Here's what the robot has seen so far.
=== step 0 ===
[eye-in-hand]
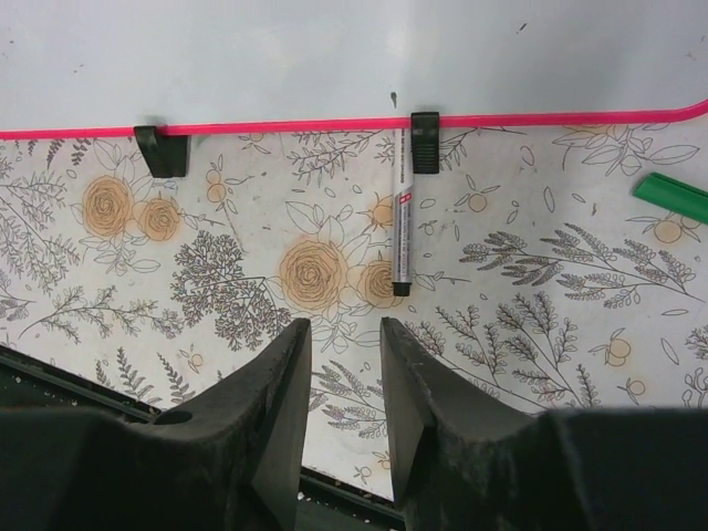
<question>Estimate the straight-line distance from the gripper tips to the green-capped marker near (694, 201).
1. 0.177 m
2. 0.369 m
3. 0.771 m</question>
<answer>1</answer>
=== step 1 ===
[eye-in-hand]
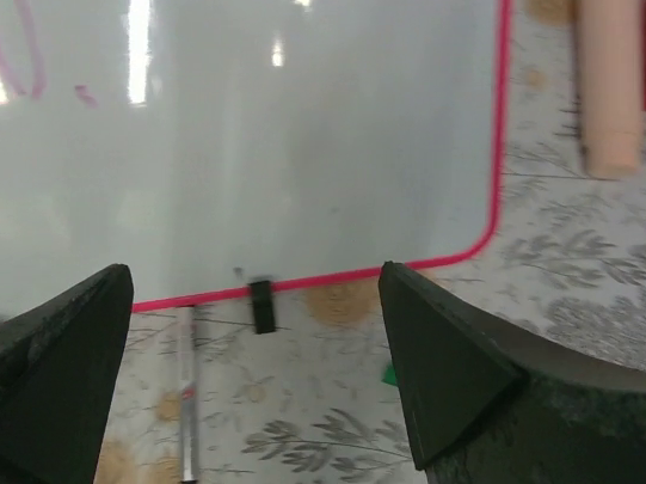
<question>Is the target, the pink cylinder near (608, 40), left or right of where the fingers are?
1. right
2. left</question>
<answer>1</answer>
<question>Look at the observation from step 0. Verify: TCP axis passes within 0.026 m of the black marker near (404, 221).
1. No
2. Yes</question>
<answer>1</answer>
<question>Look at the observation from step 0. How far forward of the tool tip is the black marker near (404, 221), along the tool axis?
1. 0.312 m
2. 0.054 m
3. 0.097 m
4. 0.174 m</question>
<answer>3</answer>
